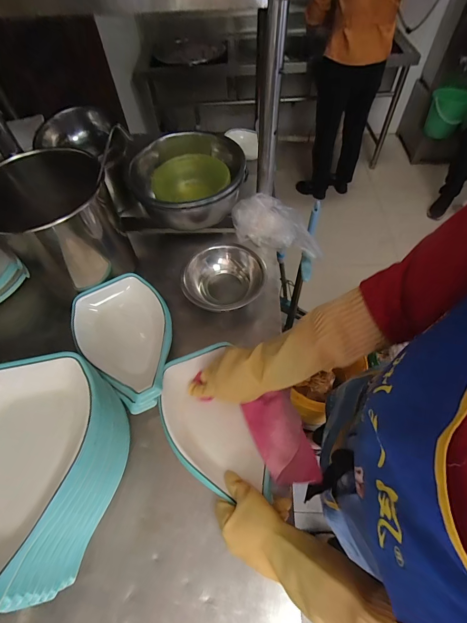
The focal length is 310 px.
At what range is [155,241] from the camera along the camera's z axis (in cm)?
78.4

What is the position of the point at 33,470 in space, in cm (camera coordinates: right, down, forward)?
(-24.3, 19.3, 37.7)

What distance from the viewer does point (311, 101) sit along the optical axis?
2.069 metres

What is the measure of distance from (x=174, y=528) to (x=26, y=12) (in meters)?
0.785

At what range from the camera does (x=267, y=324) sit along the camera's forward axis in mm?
626

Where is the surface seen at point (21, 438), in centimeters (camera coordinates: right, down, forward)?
(-27.2, 16.3, 40.0)

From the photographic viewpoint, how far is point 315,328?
1.348 feet

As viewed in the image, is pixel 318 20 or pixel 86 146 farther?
pixel 318 20

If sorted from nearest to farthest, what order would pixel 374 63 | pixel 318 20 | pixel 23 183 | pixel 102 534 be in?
pixel 102 534 → pixel 23 183 → pixel 318 20 → pixel 374 63

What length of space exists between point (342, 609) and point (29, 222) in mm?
706

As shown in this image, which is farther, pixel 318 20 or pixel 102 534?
pixel 318 20

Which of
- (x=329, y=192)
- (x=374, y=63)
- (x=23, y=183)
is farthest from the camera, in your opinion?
(x=329, y=192)

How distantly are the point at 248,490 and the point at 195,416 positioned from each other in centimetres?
14.5

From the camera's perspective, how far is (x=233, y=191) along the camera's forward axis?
653 mm

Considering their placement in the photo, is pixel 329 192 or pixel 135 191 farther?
pixel 329 192

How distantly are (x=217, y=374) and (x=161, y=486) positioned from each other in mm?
191

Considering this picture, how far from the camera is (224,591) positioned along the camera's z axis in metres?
0.402

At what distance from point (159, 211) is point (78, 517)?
0.571 m

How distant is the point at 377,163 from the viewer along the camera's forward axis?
7.930 ft

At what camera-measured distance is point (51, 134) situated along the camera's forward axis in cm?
76.0

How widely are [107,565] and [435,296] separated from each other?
521 mm

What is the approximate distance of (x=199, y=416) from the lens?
52.0 centimetres

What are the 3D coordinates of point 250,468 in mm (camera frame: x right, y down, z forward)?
(27, 247, 492)
